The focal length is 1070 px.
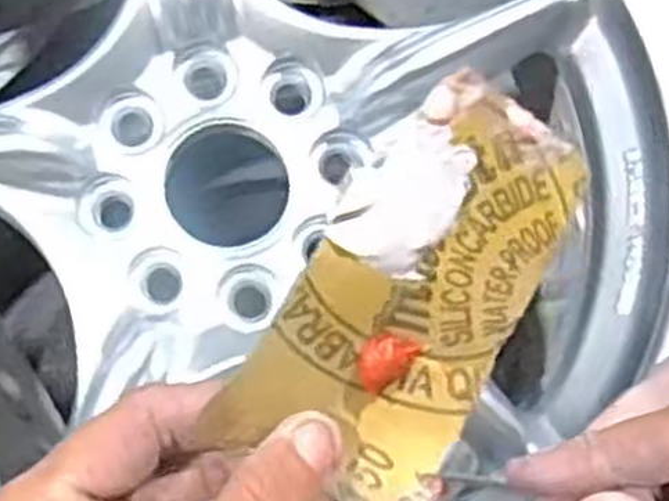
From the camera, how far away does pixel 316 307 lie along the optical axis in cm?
26.6

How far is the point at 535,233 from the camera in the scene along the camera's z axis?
288mm

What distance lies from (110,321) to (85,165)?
0.067m

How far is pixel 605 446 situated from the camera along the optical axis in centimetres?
26.3

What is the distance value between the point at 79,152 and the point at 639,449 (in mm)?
275

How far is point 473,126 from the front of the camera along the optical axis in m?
0.272

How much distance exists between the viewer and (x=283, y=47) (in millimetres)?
461

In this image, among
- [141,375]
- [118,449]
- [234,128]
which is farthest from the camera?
[234,128]

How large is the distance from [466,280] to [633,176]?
0.696 ft

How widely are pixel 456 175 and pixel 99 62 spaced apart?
0.753ft

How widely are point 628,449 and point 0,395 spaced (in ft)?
1.270

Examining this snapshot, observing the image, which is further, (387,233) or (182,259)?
(182,259)

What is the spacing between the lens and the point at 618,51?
46.7 cm

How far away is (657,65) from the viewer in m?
0.456

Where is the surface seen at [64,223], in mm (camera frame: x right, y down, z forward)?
(-113, -11, 442)

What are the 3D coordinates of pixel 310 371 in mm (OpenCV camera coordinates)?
(-6, 31, 274)

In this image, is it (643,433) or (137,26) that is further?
(137,26)

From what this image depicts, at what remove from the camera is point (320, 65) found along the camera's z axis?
1.509ft

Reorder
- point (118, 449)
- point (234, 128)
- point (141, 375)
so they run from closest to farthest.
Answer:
point (118, 449) < point (141, 375) < point (234, 128)

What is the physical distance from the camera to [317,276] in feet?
0.863

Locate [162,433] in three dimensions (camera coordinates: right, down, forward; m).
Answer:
(-0.043, 0.046, 0.264)

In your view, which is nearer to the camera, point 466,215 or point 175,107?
point 466,215

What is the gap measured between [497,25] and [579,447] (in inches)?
9.48
